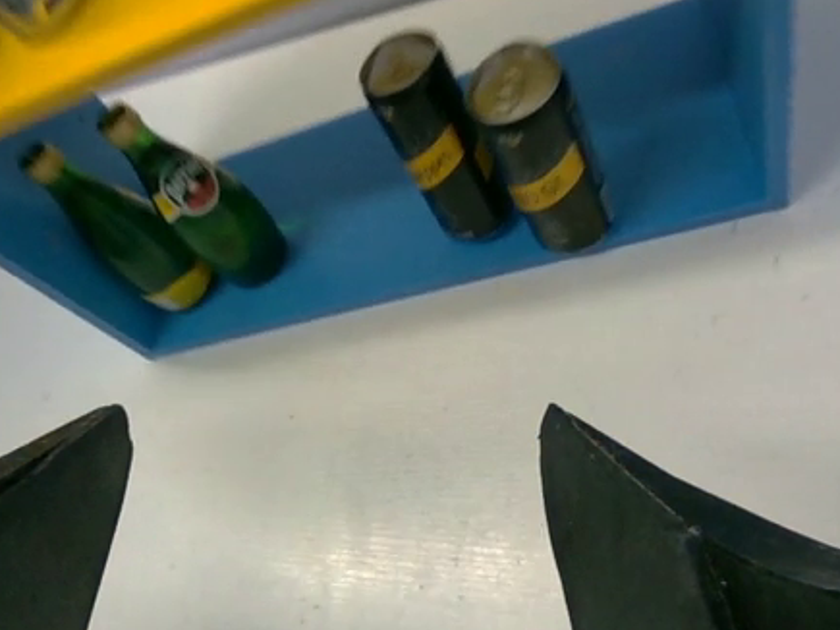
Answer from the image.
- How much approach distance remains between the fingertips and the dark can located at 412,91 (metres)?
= 0.313
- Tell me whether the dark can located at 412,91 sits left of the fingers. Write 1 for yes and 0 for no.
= 0
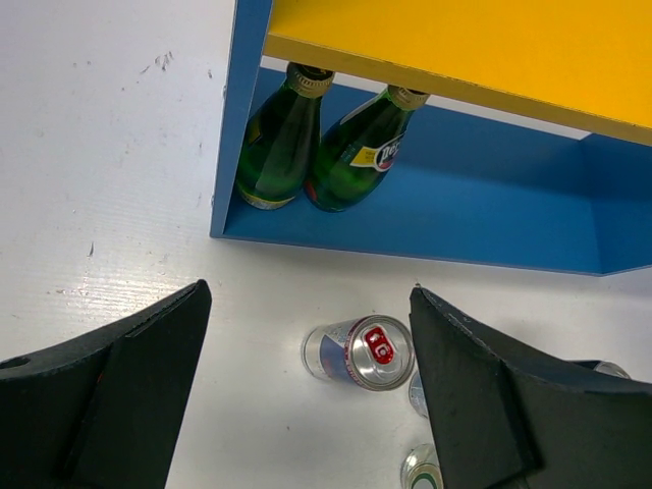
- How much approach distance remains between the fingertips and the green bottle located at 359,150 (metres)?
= 0.177
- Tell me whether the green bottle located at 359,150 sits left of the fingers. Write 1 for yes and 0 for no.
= 0
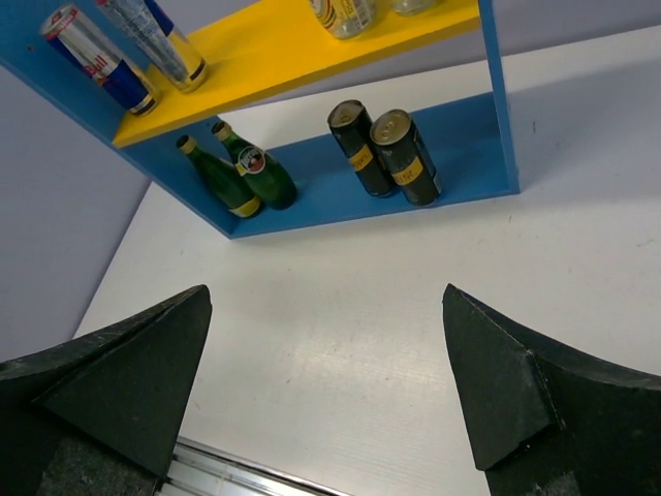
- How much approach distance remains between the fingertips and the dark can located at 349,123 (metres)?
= 0.382
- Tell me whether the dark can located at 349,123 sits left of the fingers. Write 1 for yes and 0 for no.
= 0
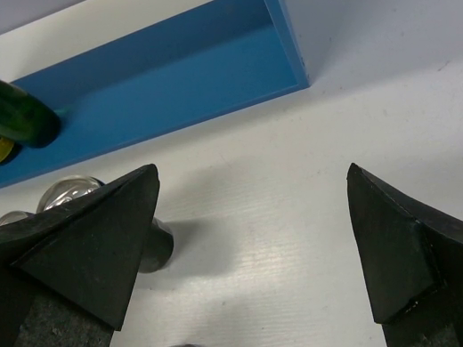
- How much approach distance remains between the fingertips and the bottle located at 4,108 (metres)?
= 0.216
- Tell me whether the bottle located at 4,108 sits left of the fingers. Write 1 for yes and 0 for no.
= 1
